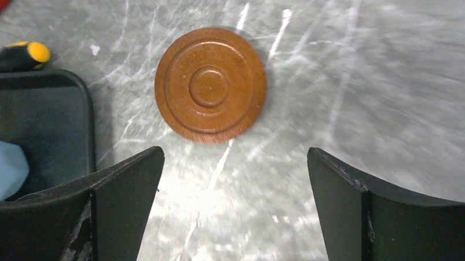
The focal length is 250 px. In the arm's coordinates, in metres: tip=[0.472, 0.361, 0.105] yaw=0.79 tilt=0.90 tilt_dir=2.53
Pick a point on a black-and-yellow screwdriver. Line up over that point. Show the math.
Black-and-yellow screwdriver: pixel (24, 55)
Going straight down, the gripper lands at: (260, 141)
Offset right in the image ~ -0.239 m
Offset up in the image ~ 0.087 m
Image right, in the arm's axes = (cos(yaw), sin(yaw)) = (cos(0.79), sin(0.79)) = (0.704, 0.710)
Image up, in the arm's axes = (-sin(yaw), cos(yaw)) = (-0.710, 0.704)
Move = offset right * image right + offset up * image up = -0.239 * (0.704, 0.710) + 0.087 * (-0.710, 0.704) = (-0.230, -0.108) m
New position = tip + move = (0.472, 0.361) + (-0.230, -0.108) = (0.242, 0.253) m
Length of the move = sqrt((-0.230)**2 + (-0.108)**2) = 0.254 m
Lined up before moving (within 0.02 m)? 0.254 >= 0.02, so no
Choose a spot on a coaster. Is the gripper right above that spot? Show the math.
Coaster: pixel (210, 78)
Going straight down, the gripper lands at: (260, 141)
Offset right in the image ~ -0.046 m
Offset up in the image ~ 0.061 m
Image right, in the arm's axes = (cos(yaw), sin(yaw)) = (cos(0.79), sin(0.79)) = (0.704, 0.710)
Image up, in the arm's axes = (-sin(yaw), cos(yaw)) = (-0.710, 0.704)
Move = offset right * image right + offset up * image up = -0.046 * (0.704, 0.710) + 0.061 * (-0.710, 0.704) = (-0.076, 0.010) m
New position = tip + move = (0.472, 0.361) + (-0.076, 0.010) = (0.396, 0.371) m
Length of the move = sqrt((-0.076)**2 + 0.010**2) = 0.077 m
Lined up (within 0.02 m)? 0.077 >= 0.02, so no
